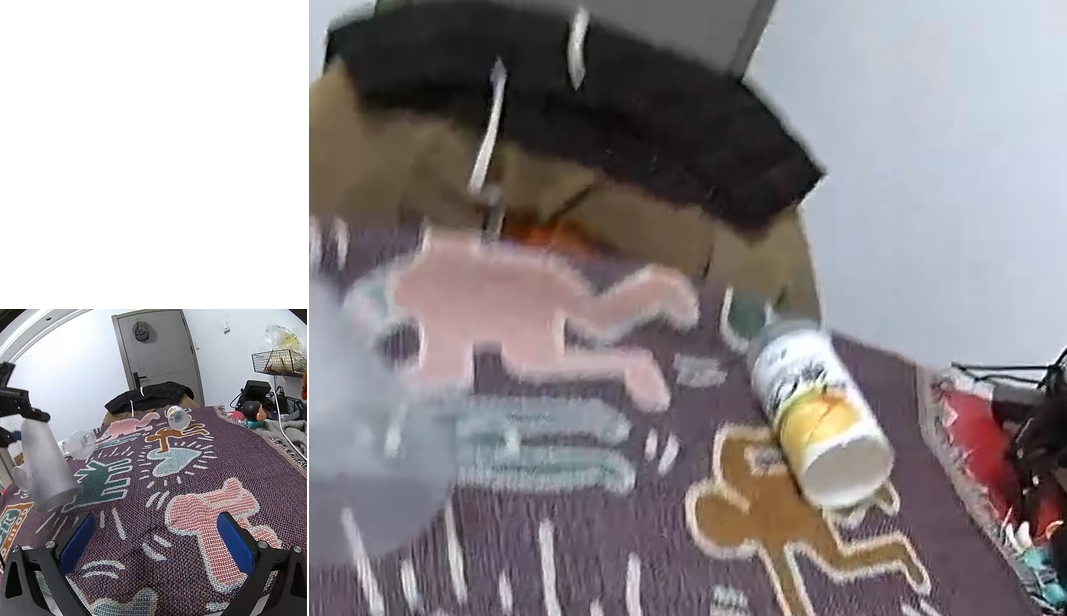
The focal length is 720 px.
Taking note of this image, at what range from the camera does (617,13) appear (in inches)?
63.46

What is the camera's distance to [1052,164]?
985 mm

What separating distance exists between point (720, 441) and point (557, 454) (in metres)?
0.116

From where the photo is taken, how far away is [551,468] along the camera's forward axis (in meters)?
0.364

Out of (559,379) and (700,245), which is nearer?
(559,379)

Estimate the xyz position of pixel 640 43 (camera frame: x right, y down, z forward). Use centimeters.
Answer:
(-3.5, -27.5, 70.2)

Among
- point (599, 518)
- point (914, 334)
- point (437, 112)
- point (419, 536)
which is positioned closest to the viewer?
point (419, 536)

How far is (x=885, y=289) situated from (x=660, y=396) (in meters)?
0.900

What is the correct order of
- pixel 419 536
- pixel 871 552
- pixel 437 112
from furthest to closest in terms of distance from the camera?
pixel 437 112 → pixel 871 552 → pixel 419 536

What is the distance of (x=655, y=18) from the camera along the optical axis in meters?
1.650

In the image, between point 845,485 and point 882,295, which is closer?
point 845,485

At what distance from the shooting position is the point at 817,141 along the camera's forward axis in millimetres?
1509

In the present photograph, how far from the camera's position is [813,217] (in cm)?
148.4

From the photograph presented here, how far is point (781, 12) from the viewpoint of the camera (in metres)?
1.680

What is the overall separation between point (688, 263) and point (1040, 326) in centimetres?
59.7

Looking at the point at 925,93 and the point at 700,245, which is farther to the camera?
the point at 925,93

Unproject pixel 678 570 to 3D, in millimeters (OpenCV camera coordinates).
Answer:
(-3, 130, 340)

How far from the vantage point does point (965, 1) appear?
116.5 centimetres

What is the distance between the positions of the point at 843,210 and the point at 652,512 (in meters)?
1.134

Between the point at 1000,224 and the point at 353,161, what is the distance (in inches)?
35.98

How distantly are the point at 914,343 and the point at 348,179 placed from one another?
927 millimetres

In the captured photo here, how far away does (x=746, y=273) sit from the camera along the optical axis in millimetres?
671

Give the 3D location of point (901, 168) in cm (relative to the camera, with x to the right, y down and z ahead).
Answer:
(39.6, -27.7, 127.8)
